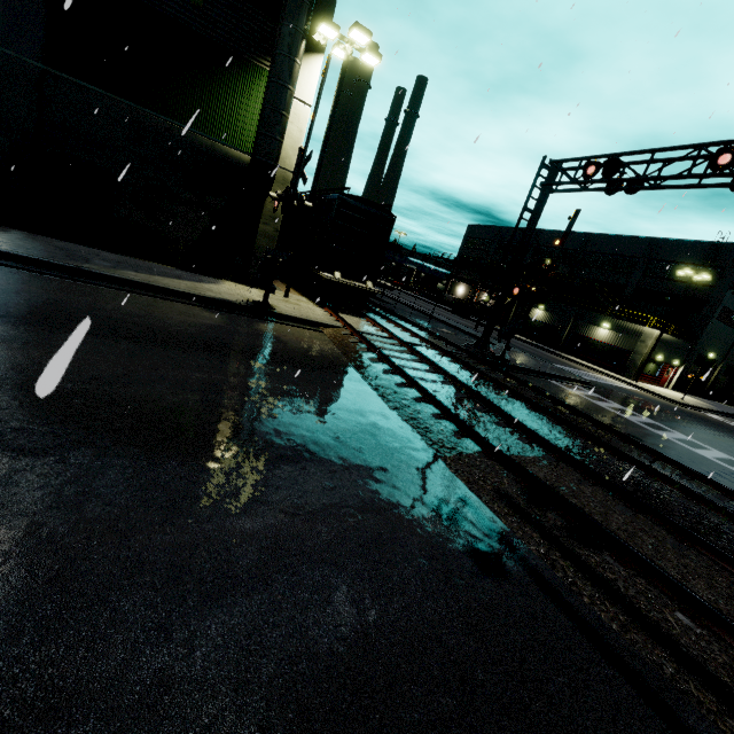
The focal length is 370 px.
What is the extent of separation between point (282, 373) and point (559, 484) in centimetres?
584

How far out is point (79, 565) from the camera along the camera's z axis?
2.76 metres

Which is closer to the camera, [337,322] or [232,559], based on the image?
[232,559]

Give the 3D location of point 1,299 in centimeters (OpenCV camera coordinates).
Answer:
(-695, -128, 698)

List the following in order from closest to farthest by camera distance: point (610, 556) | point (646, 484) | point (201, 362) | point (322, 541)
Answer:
point (322, 541)
point (610, 556)
point (201, 362)
point (646, 484)

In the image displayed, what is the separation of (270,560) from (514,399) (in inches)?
395

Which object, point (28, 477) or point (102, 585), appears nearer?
point (102, 585)

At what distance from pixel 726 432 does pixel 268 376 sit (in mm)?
27477

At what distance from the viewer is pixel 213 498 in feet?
12.6

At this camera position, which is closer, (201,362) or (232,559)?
(232,559)

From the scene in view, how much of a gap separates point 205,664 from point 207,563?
81 centimetres

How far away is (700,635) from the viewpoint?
12.9 ft

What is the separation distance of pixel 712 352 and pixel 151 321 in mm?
51013

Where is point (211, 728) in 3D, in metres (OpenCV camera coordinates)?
(-0.90, 2.10, 2.12)

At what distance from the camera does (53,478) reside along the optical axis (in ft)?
11.3

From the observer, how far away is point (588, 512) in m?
5.99

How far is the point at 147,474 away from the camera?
3875 millimetres

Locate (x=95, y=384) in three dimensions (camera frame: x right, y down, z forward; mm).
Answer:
(-3845, 252, 5203)

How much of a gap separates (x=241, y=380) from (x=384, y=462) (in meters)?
3.18

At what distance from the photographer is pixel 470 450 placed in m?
6.89

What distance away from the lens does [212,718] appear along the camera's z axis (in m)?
2.17

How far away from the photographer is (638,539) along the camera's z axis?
18.4 ft

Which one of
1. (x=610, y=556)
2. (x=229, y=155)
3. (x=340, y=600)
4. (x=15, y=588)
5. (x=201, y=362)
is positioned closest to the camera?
(x=15, y=588)
